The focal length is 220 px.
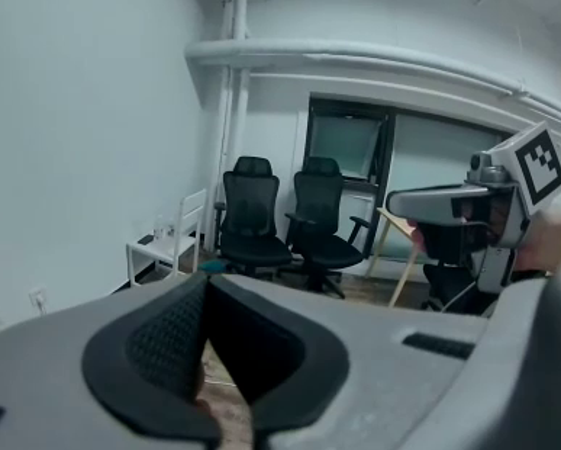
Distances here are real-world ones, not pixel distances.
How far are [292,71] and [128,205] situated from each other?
6.778ft

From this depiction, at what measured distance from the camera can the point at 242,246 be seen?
5.592 feet

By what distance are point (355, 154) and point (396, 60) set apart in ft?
4.04

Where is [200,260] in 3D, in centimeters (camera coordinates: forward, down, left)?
(221.1, 39.6, 80.4)

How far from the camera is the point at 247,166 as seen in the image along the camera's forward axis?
2.02 m

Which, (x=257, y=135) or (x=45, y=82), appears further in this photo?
(x=257, y=135)

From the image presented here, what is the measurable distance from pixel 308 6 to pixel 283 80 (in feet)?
2.71

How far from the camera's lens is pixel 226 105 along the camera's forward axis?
6.247ft

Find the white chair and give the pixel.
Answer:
[168,243]

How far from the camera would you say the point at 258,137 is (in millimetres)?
2199

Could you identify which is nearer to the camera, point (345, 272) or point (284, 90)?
point (284, 90)

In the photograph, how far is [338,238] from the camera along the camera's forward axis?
2.24 meters

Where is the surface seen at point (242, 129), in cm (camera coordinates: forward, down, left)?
(201.8, -93.8, 34.1)

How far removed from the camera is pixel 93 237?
1.01 meters

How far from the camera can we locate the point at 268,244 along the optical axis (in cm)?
180.4

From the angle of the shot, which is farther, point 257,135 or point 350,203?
point 350,203

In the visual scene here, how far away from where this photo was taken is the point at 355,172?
2.72 m

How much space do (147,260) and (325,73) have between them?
253.4cm
